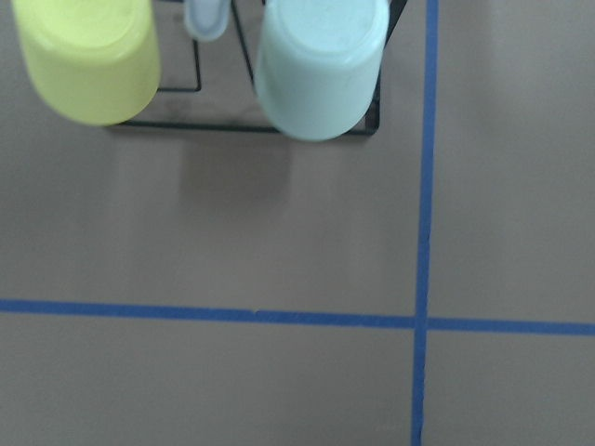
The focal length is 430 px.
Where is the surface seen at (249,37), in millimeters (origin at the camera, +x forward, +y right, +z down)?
(354, -39, -154)

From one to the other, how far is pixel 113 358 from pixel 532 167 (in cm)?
37.4

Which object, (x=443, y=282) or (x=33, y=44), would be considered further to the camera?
(x=443, y=282)

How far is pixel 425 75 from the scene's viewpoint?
36.0 centimetres

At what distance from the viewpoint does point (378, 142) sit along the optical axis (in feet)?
1.17

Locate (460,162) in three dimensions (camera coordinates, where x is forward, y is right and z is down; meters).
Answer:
(0.357, 0.135, -0.052)

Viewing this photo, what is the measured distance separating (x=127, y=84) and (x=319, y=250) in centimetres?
18.9

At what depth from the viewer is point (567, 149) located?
0.36 m

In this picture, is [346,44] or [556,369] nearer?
[346,44]

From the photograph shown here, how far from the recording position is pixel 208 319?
13.56 inches

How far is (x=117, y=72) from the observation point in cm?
21.0

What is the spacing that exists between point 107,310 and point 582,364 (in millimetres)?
388

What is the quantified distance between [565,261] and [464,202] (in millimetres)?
98

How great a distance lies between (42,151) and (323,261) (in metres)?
0.24

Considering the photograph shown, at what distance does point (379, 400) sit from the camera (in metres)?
0.35

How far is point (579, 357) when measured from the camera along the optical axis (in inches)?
13.91

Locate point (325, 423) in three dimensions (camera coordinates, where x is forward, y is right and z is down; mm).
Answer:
(344, 23, 158)

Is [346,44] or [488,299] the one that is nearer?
[346,44]

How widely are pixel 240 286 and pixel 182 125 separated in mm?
138

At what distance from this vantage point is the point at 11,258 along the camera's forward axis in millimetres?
341

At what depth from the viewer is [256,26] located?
0.35 m
